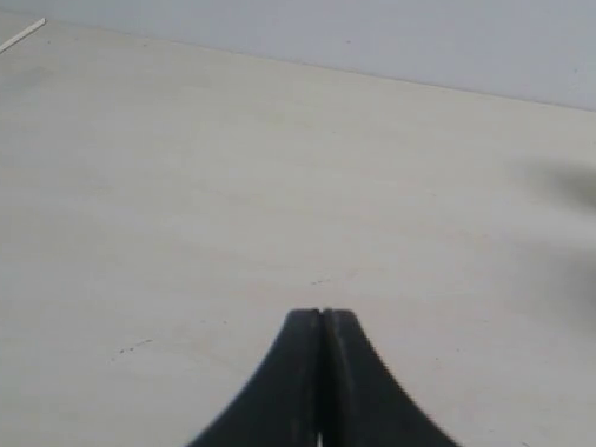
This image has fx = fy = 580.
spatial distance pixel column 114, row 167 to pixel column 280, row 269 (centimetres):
17.1
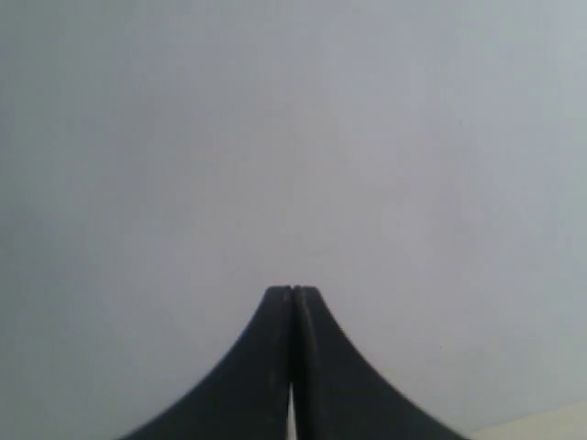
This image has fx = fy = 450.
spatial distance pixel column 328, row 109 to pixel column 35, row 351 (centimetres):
52.5
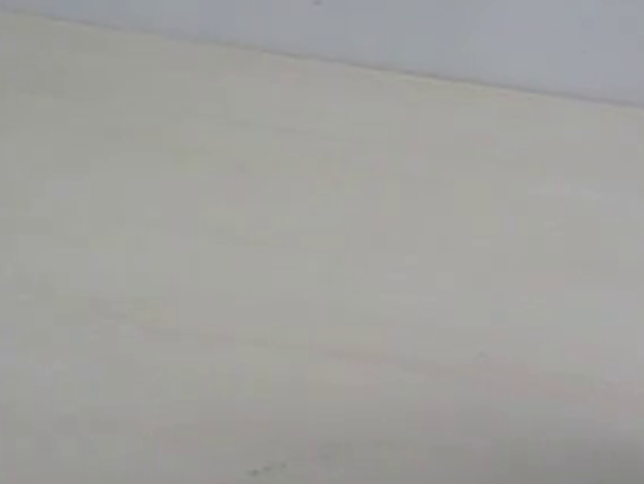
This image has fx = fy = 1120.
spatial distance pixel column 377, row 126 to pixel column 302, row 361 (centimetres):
20.6
